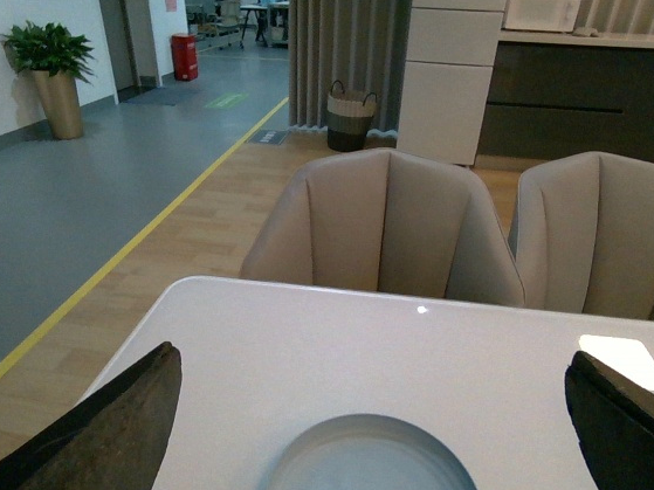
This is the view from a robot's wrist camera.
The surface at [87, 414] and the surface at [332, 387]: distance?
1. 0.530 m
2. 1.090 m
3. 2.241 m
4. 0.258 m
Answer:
1. 0.530 m
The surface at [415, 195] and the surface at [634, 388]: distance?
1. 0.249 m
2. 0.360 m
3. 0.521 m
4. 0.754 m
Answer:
4. 0.754 m
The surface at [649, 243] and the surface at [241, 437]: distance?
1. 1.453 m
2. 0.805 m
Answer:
2. 0.805 m
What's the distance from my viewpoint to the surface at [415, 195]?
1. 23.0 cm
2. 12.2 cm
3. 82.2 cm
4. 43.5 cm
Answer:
3. 82.2 cm
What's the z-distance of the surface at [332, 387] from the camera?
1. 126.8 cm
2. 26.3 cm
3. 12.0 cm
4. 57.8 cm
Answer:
4. 57.8 cm
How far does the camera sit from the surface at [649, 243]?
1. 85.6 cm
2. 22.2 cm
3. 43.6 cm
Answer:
1. 85.6 cm
